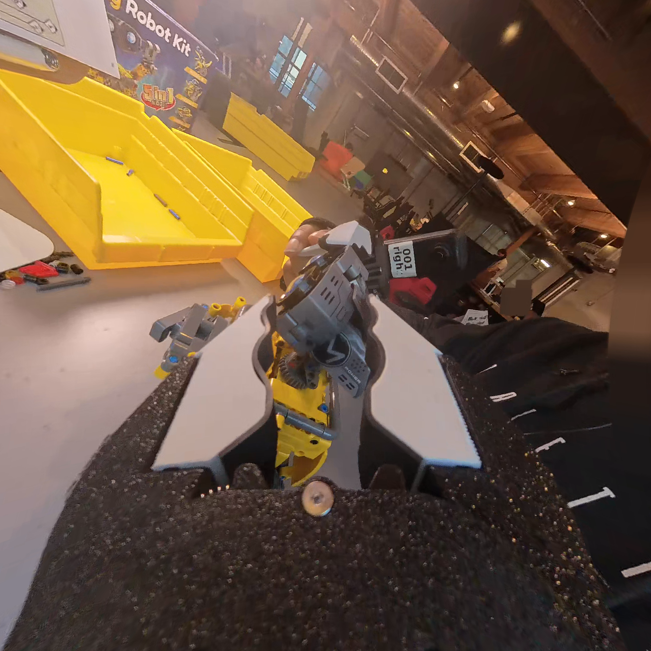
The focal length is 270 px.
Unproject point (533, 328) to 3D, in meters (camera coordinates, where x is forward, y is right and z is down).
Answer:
(0.395, 0.301, 0.004)

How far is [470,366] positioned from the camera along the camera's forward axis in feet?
1.358

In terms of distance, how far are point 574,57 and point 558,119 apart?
519 mm

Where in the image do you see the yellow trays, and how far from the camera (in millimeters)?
(148,211), 428 millimeters

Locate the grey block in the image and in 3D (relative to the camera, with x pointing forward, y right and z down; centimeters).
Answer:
(324,317), at (13.3, -0.1, -0.4)

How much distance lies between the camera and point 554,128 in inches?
125.76

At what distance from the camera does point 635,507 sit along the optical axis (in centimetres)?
20.3

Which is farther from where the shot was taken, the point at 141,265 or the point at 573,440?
the point at 141,265

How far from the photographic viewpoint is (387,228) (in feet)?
11.169

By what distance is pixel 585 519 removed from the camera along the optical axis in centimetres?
21.3

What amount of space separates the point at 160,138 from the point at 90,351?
1.297 feet

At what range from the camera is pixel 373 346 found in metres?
0.104

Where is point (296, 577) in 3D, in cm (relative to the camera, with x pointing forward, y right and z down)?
(4.3, -0.5, 3.9)

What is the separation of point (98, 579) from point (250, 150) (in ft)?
3.578

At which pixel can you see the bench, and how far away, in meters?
[70, 370], 0.216 meters

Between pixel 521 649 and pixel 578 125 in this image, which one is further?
pixel 578 125

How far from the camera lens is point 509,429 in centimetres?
7.0

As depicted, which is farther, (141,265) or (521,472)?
(141,265)

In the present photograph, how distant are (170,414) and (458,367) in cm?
8.7

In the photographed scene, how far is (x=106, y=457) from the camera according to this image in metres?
0.063
